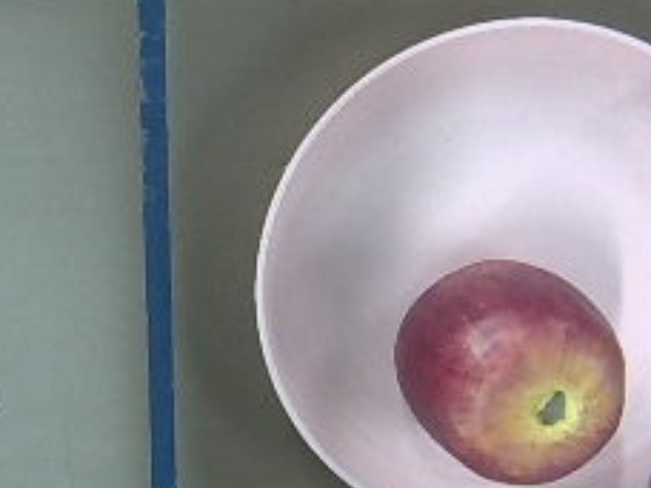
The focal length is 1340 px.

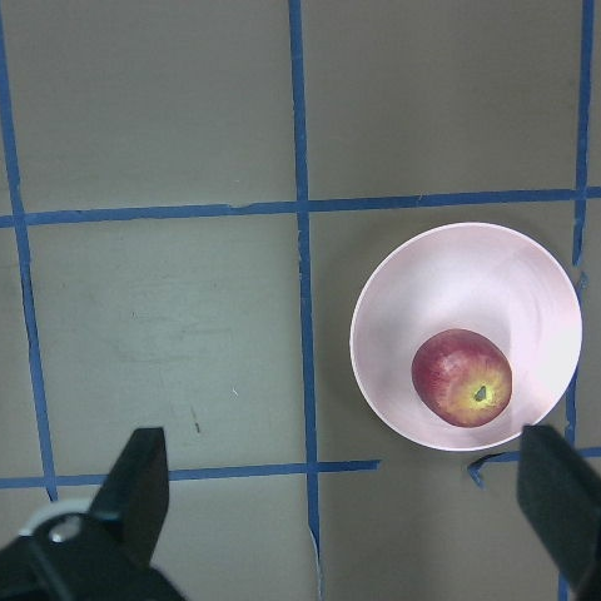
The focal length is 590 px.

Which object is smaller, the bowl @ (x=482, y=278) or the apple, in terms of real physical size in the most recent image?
apple
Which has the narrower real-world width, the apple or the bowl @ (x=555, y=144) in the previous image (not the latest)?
apple
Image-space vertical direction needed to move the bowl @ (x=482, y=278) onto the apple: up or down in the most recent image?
down
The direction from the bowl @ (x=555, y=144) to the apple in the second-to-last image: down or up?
down
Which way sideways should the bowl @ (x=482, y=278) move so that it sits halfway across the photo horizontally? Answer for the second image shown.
left
